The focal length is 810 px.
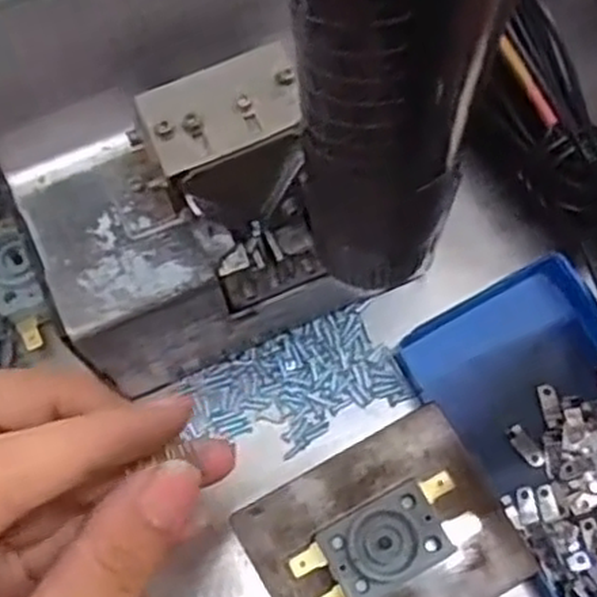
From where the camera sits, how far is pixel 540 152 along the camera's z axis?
0.968ft

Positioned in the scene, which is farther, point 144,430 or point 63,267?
point 63,267

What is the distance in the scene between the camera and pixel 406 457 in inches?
10.31

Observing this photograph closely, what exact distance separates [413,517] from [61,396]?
113mm

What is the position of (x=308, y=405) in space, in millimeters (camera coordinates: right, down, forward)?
(4, 39, 291)

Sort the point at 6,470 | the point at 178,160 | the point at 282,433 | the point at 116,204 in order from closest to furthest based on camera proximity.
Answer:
the point at 6,470 < the point at 178,160 < the point at 116,204 < the point at 282,433

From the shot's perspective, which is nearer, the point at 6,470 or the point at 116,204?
the point at 6,470

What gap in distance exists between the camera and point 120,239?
0.231m

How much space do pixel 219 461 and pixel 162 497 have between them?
0.021 metres

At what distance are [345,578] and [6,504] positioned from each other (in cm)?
11.3

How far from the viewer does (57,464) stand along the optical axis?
17.2 centimetres

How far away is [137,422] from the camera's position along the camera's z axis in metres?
0.181

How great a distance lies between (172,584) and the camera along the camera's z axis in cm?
27.0

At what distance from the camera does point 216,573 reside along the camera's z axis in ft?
0.889

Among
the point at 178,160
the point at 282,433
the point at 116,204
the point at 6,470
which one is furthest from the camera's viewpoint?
the point at 282,433

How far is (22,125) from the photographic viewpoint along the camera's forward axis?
0.770 ft

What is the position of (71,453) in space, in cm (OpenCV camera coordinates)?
(-4.9, 3.4, 17.4)

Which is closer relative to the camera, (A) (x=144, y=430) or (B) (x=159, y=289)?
(A) (x=144, y=430)

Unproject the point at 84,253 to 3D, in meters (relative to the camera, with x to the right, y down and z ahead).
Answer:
(-0.060, -0.013, 0.230)

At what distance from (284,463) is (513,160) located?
141 millimetres

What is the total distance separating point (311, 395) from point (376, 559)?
0.235 feet

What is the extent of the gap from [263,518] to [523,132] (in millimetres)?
166

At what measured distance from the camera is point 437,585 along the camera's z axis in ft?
0.806
